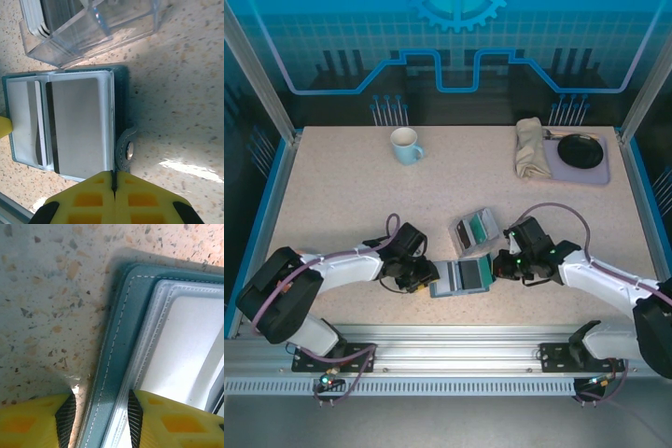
Q: What's the distance between the gripper's fingertips and the card holder @ (113,371)?
A: 17 mm
